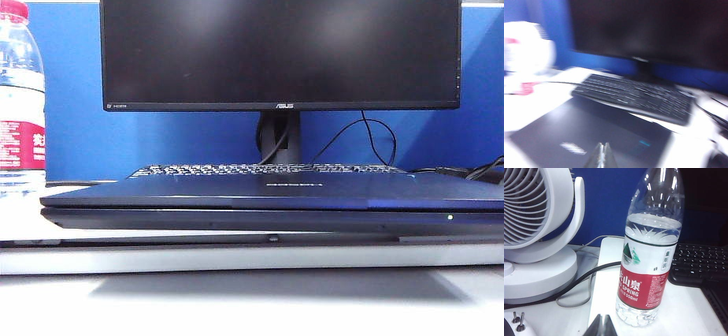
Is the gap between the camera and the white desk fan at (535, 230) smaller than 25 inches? Yes.
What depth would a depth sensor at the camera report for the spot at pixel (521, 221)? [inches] Depth: 10.4 inches.
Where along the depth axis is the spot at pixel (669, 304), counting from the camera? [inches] Somewhere near 10.5 inches.
